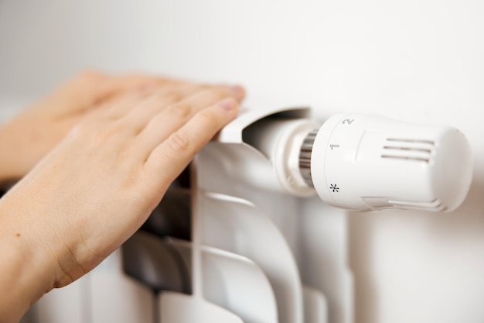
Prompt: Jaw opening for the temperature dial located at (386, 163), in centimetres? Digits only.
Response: 3.9

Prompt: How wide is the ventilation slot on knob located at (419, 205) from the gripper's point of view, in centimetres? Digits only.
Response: 0.3

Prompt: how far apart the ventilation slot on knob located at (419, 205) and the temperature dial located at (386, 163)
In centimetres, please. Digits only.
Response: 2.4

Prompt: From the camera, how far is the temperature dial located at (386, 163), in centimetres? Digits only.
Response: 36.6

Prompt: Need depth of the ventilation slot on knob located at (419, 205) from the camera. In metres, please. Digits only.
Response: 0.369

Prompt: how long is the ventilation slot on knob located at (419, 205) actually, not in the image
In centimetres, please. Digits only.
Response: 2.6

